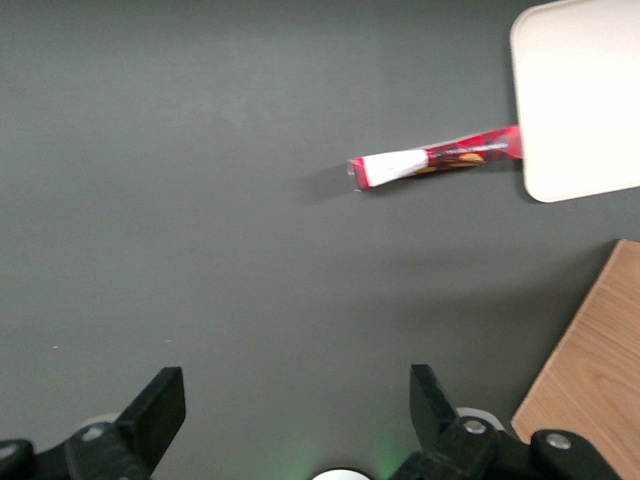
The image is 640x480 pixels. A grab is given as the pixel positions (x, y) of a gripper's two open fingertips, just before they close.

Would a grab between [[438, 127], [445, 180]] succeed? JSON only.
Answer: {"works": true}

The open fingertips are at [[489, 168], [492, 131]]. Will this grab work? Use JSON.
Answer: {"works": false, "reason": "off_balance"}

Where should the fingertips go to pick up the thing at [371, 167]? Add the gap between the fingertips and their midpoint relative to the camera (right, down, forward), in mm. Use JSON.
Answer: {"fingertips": [[430, 138], [435, 172]], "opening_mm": 44, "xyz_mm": [141, -115, 497]}

